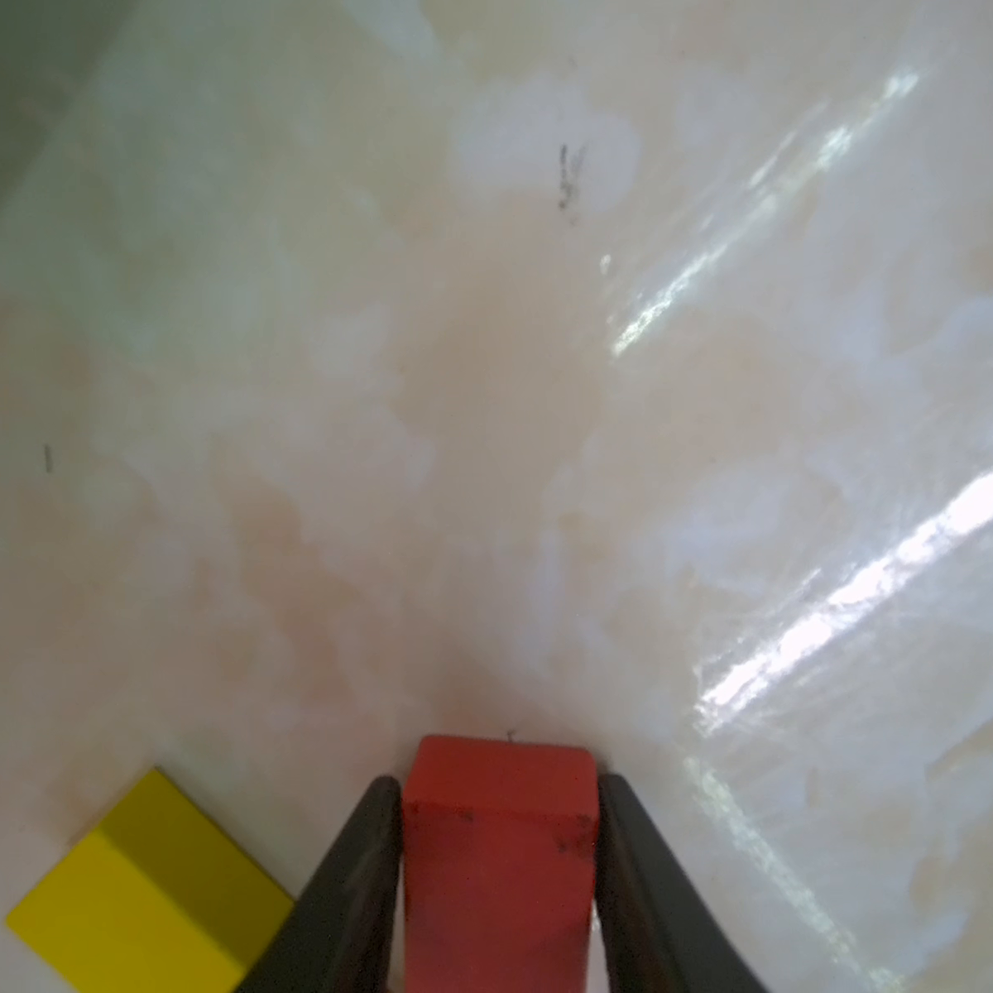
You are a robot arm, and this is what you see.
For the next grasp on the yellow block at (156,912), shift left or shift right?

Looks like left.

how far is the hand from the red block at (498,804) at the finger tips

Something like 1.4 centimeters.

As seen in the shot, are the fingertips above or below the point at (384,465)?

In the shot, the fingertips are below the point at (384,465).

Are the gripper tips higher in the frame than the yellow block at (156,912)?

Yes.

